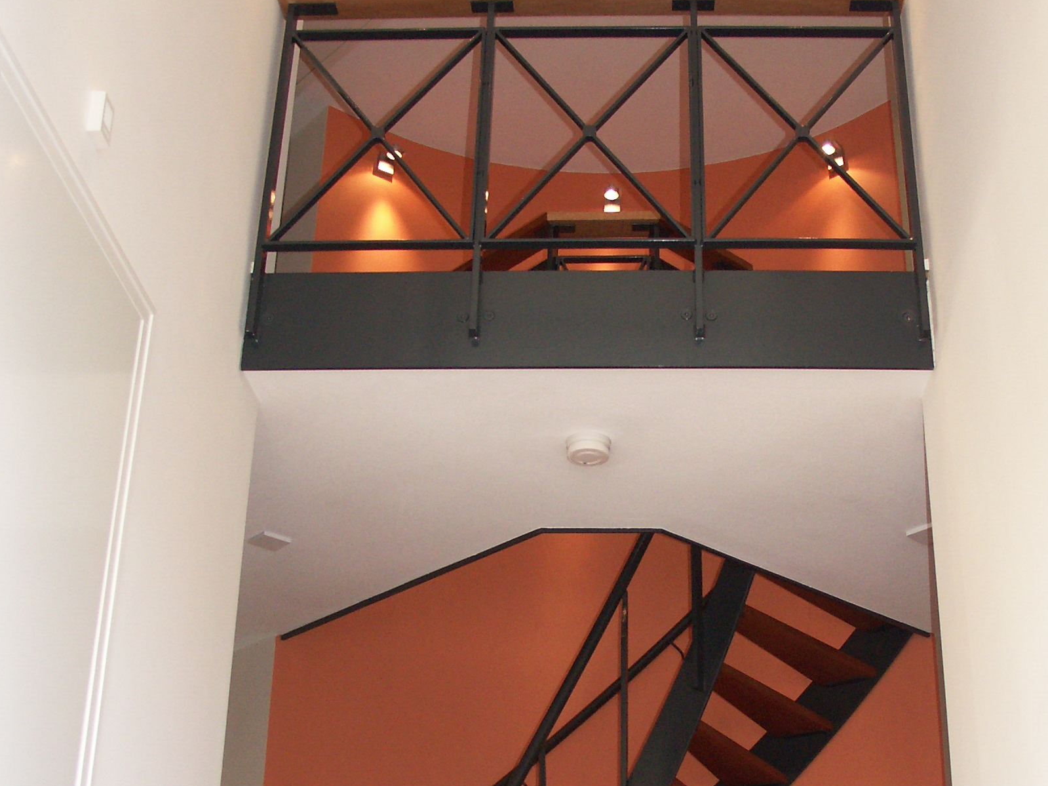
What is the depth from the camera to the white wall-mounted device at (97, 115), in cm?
274.3
